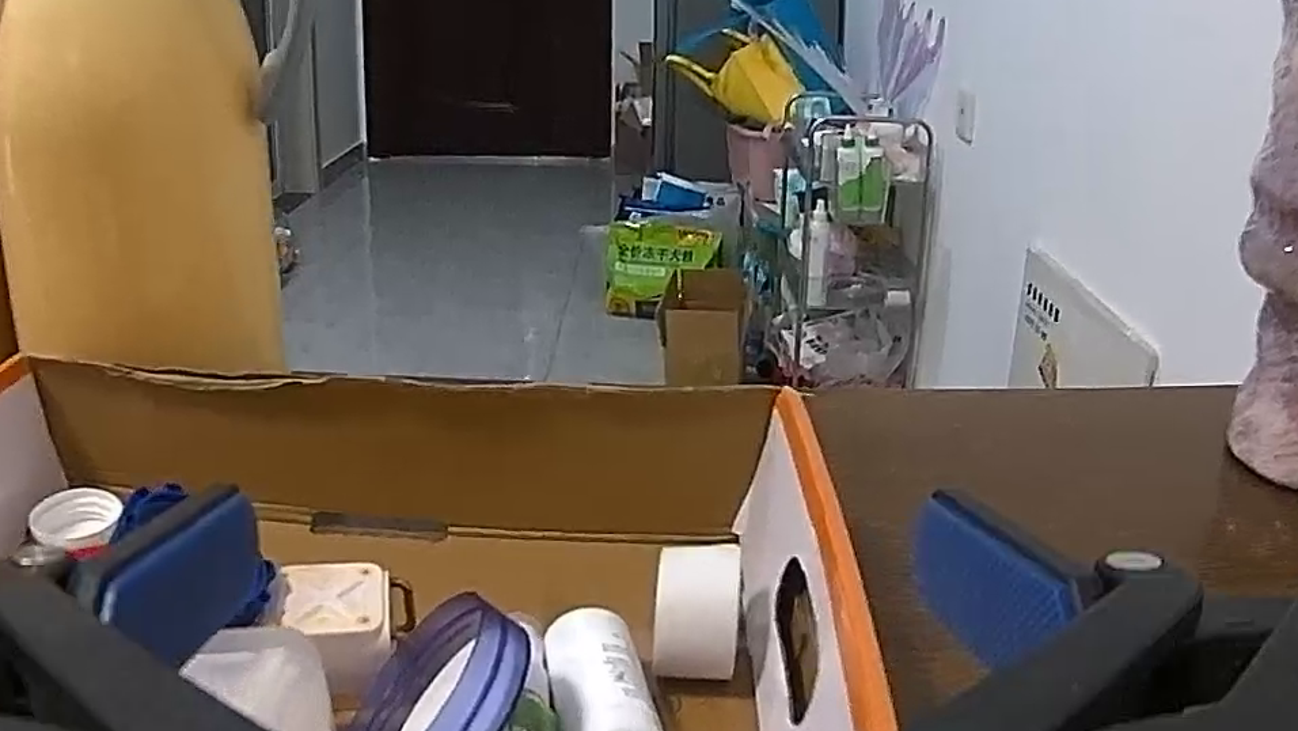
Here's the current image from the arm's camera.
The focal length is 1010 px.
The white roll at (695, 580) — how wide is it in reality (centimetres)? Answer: Roughly 2.6 cm.
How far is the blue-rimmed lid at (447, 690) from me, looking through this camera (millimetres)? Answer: Roughly 247 mm.
